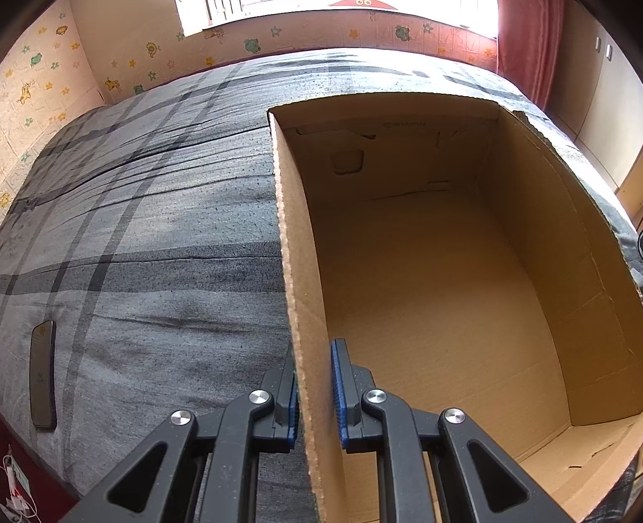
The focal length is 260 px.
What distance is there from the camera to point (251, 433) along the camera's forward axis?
0.06m

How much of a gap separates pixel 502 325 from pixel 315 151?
0.22 metres

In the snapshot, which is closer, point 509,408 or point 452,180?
point 509,408

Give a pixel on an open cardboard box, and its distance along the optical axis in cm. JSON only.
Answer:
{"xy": [444, 292], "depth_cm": 19.5}

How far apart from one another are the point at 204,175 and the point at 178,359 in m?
0.25

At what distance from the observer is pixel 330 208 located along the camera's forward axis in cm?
25.1

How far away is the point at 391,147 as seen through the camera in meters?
0.21

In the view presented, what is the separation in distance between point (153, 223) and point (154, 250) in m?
0.05

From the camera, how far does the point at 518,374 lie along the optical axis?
15.0 cm

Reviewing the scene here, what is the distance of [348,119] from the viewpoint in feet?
0.60

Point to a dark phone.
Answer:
[43,371]

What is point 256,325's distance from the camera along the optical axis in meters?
0.19

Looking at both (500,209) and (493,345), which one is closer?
(493,345)

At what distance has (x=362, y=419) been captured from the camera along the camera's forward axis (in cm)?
7.0

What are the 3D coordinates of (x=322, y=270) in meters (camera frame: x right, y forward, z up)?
(0.001, 0.214, -0.008)

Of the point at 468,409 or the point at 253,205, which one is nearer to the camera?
the point at 468,409

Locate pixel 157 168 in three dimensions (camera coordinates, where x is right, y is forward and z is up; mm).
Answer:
(-275, 350, 165)

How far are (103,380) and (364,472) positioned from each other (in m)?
0.24

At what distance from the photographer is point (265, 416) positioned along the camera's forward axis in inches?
2.77
